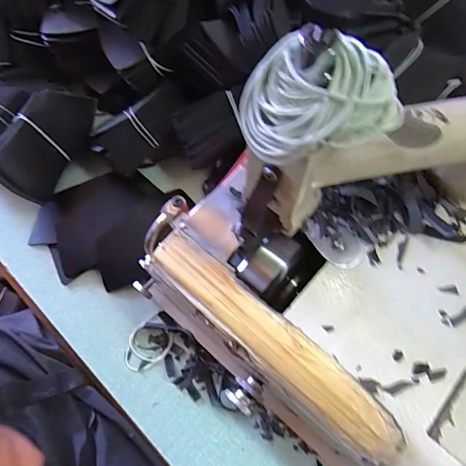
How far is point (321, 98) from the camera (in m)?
0.153
